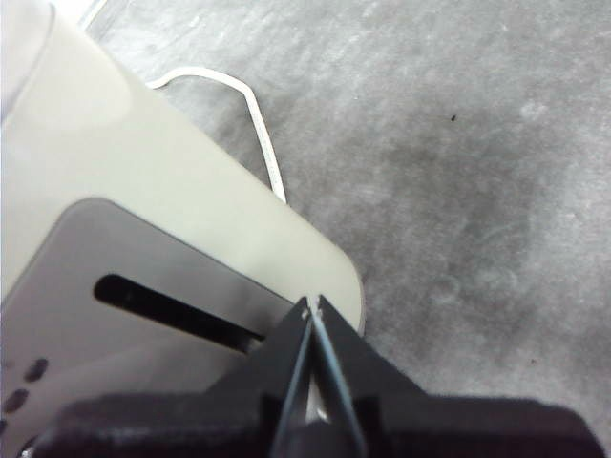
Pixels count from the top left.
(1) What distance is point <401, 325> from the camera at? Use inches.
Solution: Close to 8.0 inches.
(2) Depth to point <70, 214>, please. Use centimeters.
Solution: I'd say 9.0 centimeters.
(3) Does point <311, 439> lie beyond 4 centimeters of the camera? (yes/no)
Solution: Yes.
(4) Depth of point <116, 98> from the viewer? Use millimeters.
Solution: Depth: 101 millimeters.
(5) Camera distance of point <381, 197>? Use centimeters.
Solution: About 24.3 centimeters from the camera.
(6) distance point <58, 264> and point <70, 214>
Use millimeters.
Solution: My estimate is 11 millimeters.
